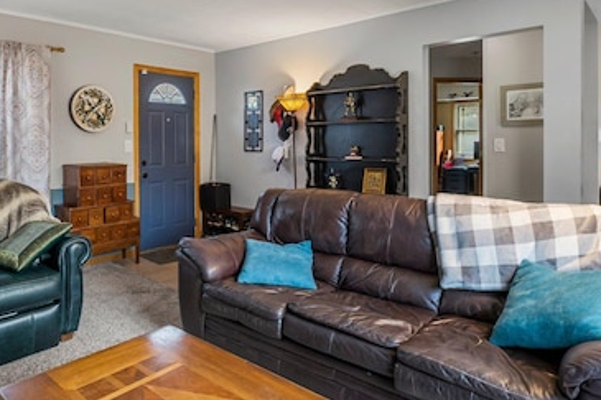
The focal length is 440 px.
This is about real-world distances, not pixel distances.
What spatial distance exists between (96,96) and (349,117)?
262 cm

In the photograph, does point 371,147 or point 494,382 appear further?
point 371,147

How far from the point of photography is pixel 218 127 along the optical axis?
5736 mm

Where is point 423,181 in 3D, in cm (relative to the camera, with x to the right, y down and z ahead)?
(106, -19, 430)

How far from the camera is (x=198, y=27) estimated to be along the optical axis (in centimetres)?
443

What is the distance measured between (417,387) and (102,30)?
4.31m

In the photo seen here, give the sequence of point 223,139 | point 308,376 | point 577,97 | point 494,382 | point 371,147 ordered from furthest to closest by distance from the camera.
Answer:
1. point 223,139
2. point 371,147
3. point 577,97
4. point 308,376
5. point 494,382

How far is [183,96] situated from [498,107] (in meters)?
3.55

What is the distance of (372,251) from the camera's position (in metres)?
2.77

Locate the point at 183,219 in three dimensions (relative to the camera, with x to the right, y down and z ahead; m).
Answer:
(-1.50, 0.24, 5.47)

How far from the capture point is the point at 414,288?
253 centimetres

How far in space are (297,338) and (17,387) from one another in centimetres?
124

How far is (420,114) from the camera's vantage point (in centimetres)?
426

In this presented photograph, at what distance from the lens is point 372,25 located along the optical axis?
4.41 meters

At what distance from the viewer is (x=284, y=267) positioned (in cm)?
272

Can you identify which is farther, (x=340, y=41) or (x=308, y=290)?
(x=340, y=41)

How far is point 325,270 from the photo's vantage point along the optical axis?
284cm

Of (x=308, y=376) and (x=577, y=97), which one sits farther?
(x=577, y=97)

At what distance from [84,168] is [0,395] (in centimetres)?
291

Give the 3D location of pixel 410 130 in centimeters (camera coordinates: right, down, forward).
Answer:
(96, -65, 428)

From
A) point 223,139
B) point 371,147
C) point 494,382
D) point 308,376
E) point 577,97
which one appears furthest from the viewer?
point 223,139

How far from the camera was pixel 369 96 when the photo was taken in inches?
181

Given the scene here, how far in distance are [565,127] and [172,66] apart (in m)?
3.90
